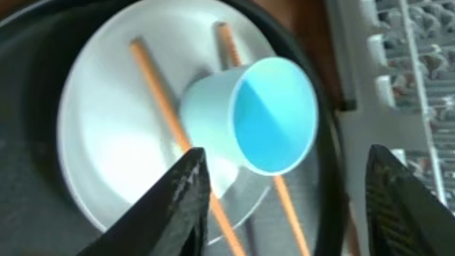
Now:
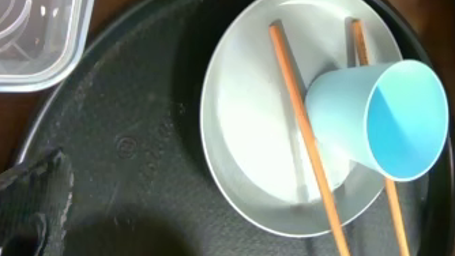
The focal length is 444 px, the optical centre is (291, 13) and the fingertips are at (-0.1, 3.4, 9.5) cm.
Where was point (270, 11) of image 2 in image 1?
[128, 29]
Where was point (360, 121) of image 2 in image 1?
[227, 126]
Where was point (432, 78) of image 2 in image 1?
[294, 71]
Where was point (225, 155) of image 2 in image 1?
[101, 188]
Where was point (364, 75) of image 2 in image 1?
[228, 79]
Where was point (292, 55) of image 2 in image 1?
[159, 68]
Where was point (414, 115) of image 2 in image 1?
[285, 107]
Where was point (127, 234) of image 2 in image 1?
out of view
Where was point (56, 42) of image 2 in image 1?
out of view
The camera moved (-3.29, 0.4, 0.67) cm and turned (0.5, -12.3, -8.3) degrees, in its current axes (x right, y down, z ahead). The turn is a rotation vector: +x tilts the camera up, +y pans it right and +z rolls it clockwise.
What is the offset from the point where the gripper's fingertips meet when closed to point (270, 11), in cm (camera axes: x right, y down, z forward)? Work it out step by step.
Same point in image 1: (128, 29)
Lens distortion: small
Without the rotation = (128, 29) rotated by (-0.5, 12.3, 8.3) degrees = (229, 16)
Parallax in x = 229 − 270 = -41 px
Pixels from centre = 229 − 291 = -62 px
Depth = (focal length × move right − pixels from centre × move ahead) ÷ parallax = (444 × (-3.29) − (-62) × 0.67) ÷ (-41) = (-1460.76 − (-41.54)) ÷ (-41) = -1419.22 ÷ (-41) = 34.6 cm
Right of the camera = (x − centre x) × depth ÷ focal length = (270 − 291) × 34.6 ÷ 444 = -1.6 cm
Down from the camera = (y − centre y) × depth ÷ focal length = (11 − 13) × 34.6 ÷ 444 = -0.2 cm
From the fingertips = (right, down, depth) − fingertips = (-1.6, -0.2, 34.6) − (-0.1, 3.4, 9.5) = (-1.5, -3.6, 25.1) cm
Between the fingers? no
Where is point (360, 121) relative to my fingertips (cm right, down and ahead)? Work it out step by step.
Same point in image 1: (227, 126)
Lens distortion: small
Without the rotation = (227, 126) rotated by (-0.5, 12.3, 8.3) degrees = (307, 125)
Parallax in x = 307 − 360 = -53 px
Pixels from centre = 307 − 291 = 16 px
Depth = (focal length × move right − pixels from centre × move ahead) ÷ parallax = (444 × (-3.29) − 16 × 0.67) ÷ (-53) = (-1460.76 − 10.72) ÷ (-53) = -1471.48 ÷ (-53) = 27.8 cm
Right of the camera = (x − centre x) × depth ÷ focal length = (360 − 291) × 27.8 ÷ 444 = 4.3 cm
Down from the camera = (y − centre y) × depth ÷ focal length = (121 − 13) × 27.8 ÷ 444 = 6.8 cm
From the fingertips = (right, down, depth) − fingertips = (4.3, 6.8, 27.8) − (-0.1, 3.4, 9.5) = (4.4, 3.4, 18.3) cm
Between the fingers? no
